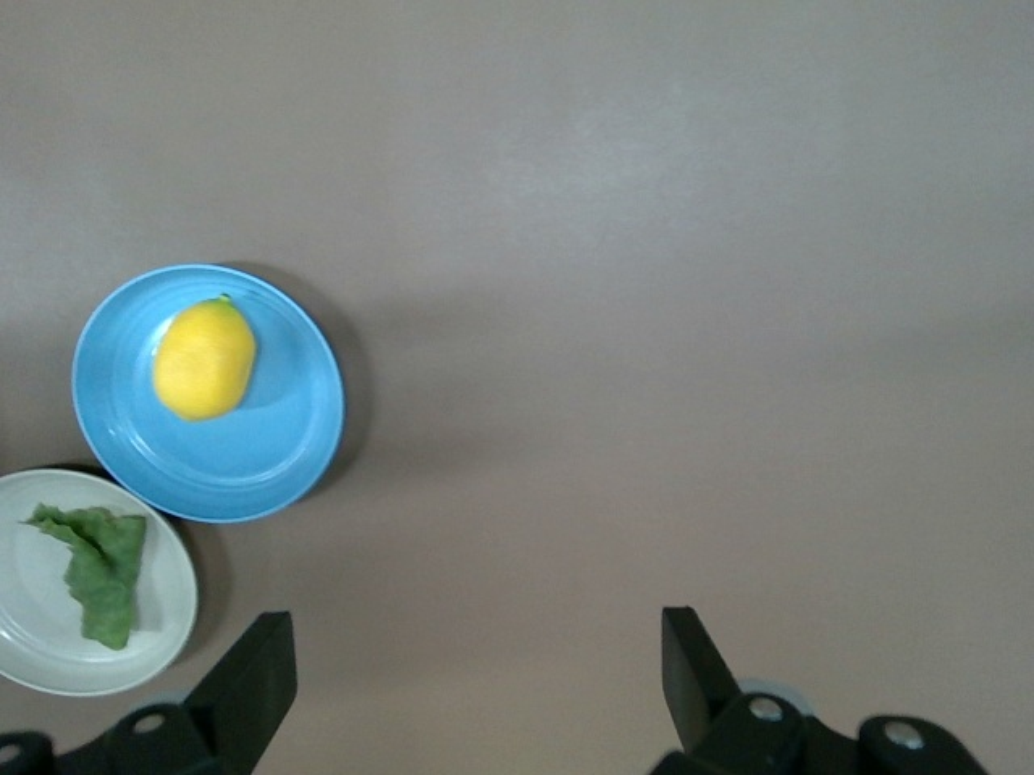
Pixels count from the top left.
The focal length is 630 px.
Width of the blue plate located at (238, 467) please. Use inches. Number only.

7.6

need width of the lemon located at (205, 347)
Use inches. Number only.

2.8

